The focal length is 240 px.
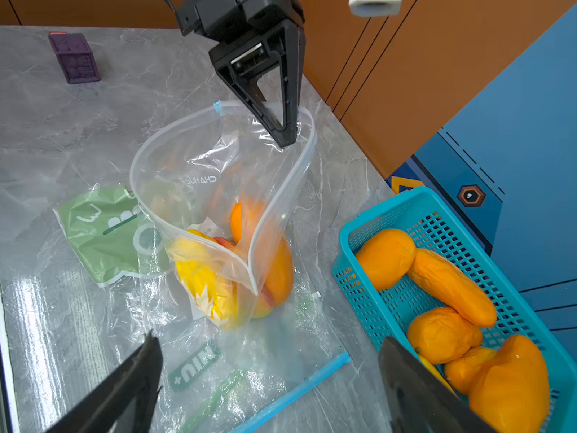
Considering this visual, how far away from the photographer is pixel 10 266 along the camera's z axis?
28.2 centimetres

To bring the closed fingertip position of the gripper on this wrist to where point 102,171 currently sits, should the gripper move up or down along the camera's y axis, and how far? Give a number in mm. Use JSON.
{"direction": "up", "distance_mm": 118}

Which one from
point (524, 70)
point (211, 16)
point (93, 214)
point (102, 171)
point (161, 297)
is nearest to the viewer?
point (211, 16)

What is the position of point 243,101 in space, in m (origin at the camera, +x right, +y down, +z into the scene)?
(-0.037, -0.088, 0.196)

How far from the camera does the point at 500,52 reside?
0.42 metres

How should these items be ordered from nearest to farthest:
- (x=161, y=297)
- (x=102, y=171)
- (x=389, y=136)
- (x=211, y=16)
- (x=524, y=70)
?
(x=211, y=16)
(x=161, y=297)
(x=102, y=171)
(x=524, y=70)
(x=389, y=136)

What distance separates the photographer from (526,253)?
1.581 ft

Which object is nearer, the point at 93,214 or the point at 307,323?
the point at 93,214

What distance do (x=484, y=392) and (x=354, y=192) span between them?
0.36m

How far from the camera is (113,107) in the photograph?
0.44m

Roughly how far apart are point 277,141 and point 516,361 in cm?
44.2

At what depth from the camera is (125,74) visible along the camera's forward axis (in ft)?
1.58

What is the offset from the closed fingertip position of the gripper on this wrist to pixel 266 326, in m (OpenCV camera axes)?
(-0.028, 0.103, 0.268)

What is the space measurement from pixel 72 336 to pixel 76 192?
0.642ft

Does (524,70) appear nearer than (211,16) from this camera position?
No

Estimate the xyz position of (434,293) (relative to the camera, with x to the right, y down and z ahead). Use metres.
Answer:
(0.252, 0.124, 0.444)

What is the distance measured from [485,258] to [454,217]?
0.08 m

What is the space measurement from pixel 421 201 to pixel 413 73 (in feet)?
0.83

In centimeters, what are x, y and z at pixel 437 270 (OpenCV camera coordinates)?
(25.7, 8.6, 44.3)

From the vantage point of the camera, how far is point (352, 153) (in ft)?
2.04

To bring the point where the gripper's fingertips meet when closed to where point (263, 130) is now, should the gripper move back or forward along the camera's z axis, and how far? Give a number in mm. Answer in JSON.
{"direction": "forward", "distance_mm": 129}

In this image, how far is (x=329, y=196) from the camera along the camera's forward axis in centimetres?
53.0

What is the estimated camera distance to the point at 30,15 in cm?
46.8

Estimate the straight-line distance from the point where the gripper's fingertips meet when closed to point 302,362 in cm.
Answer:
30.4

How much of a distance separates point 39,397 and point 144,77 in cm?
52.8

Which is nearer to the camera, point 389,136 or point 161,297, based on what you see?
point 161,297

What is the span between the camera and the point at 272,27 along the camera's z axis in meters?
0.16
